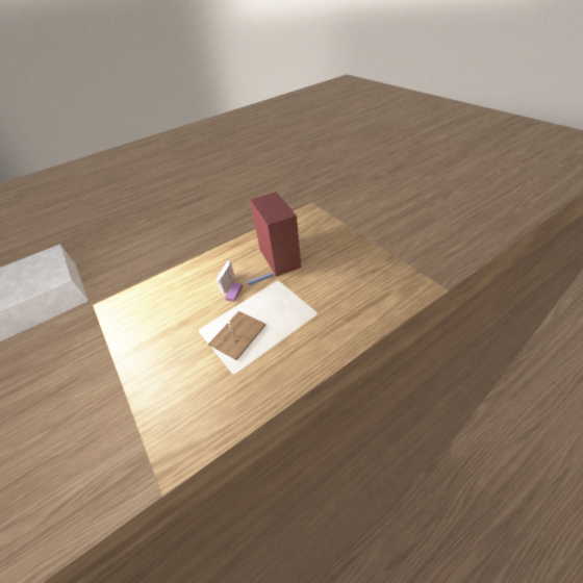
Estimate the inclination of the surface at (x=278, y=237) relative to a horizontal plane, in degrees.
90
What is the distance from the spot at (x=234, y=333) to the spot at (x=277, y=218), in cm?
38.2
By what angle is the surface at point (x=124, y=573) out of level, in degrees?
90
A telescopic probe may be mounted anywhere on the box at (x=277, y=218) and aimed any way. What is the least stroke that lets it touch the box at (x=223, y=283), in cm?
13.0
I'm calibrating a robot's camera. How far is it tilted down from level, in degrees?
46
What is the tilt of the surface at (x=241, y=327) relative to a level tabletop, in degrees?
0
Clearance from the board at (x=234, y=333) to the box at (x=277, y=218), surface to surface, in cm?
19.3
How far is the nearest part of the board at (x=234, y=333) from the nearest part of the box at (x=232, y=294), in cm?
4.9
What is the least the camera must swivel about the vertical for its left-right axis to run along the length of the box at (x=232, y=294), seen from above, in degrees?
75
